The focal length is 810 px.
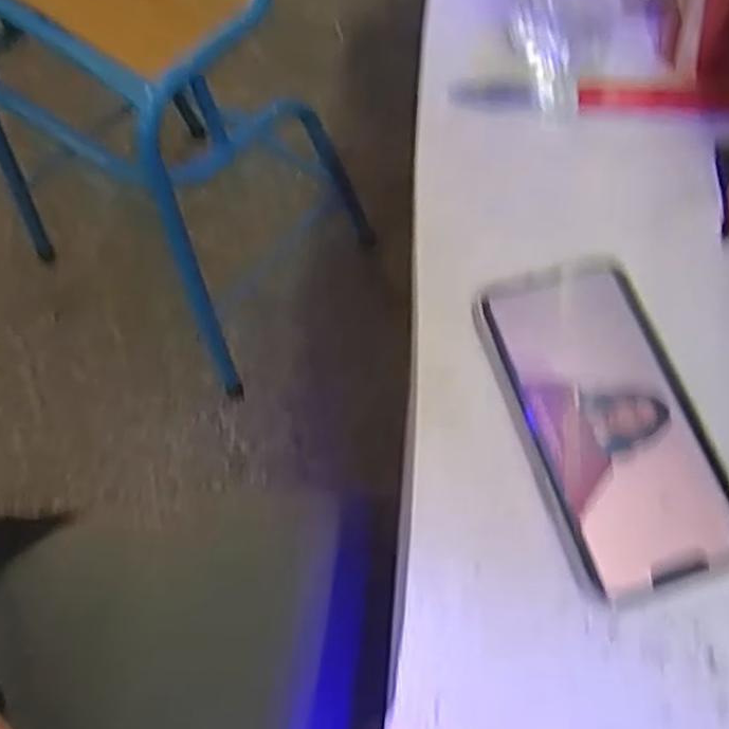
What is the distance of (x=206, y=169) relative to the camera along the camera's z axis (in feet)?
2.97

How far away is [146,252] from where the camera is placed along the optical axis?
1.27 m

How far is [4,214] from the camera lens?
4.075ft

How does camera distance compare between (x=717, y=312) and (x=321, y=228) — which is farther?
(x=321, y=228)

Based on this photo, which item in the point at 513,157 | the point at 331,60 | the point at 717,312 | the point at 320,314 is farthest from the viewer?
the point at 331,60

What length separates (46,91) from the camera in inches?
43.11

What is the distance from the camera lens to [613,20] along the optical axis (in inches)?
18.45

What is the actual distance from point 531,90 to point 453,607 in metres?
0.29

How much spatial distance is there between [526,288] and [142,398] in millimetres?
918

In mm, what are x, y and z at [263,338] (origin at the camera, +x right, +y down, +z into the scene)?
(-140, -39, 1199)

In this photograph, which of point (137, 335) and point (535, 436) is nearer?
point (535, 436)

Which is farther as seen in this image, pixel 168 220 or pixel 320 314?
pixel 320 314

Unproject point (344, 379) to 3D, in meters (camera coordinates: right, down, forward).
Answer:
(-0.024, 0.020, 1.147)

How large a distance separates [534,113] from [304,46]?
3.506 ft

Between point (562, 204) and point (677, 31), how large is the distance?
0.13 m

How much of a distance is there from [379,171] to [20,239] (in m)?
0.55

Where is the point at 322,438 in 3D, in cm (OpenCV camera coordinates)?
(-5.4, 10.1, 113.4)

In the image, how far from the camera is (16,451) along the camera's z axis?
1.23 meters

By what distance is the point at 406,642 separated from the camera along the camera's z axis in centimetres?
33.2

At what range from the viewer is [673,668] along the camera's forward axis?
1.041 ft

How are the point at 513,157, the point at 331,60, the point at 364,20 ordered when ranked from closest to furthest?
the point at 513,157 < the point at 331,60 < the point at 364,20

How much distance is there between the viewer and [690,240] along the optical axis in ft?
1.33

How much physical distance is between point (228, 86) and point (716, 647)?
1279 millimetres
